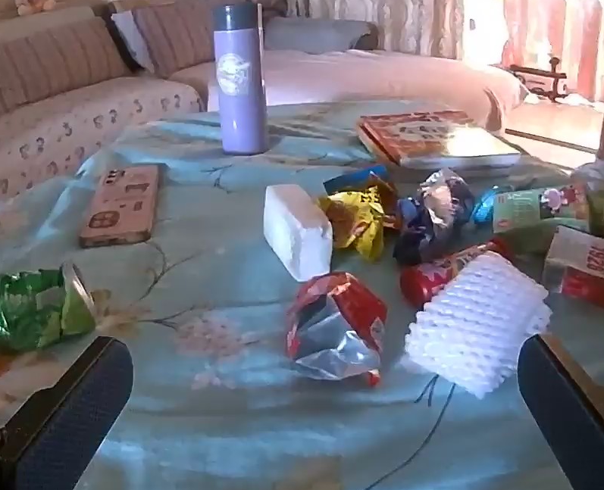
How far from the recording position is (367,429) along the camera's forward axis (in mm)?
234

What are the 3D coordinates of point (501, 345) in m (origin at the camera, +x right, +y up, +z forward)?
(0.107, -0.056, 0.233)

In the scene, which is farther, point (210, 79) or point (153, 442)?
point (210, 79)

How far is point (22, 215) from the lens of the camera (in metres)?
0.454

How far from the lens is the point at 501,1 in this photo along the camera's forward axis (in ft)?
9.864

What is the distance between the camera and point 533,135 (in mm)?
2260

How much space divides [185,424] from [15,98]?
1.805m

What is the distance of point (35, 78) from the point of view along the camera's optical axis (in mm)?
1594

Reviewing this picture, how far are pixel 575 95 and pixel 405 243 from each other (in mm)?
3436

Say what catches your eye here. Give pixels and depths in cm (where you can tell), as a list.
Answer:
- pink phone (121,207): 46.6 cm
- purple flask (240,82): 55.3 cm
- white block (299,229): 33.9 cm
- book (436,138): 55.4 cm
- white foam fruit net (477,332)
- light blue flowered cloth (269,449): 22.3 cm

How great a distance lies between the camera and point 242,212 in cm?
46.1

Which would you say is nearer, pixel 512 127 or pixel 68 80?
pixel 68 80

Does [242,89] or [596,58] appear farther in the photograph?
[596,58]

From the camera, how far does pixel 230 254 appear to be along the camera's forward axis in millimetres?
394

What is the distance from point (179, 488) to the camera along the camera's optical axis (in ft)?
0.655

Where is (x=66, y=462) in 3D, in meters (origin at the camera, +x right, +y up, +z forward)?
(-0.045, -0.043, 0.075)

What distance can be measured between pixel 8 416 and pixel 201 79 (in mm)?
1748

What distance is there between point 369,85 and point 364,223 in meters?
1.218
